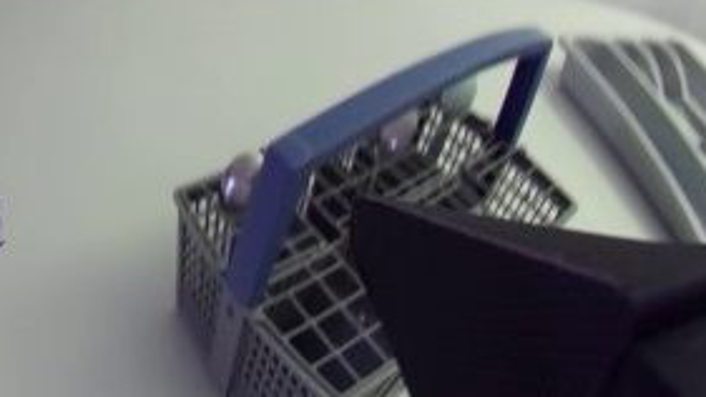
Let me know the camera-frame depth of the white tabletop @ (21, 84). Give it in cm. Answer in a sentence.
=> It's 49.2 centimetres away.
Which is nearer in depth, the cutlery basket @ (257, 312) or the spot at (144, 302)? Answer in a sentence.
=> The closer one is the cutlery basket @ (257, 312).
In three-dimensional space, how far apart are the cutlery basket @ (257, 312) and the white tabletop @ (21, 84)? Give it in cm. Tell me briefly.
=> Approximately 40.2 centimetres.
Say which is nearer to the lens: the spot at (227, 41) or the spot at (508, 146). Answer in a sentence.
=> The spot at (508, 146) is in front.
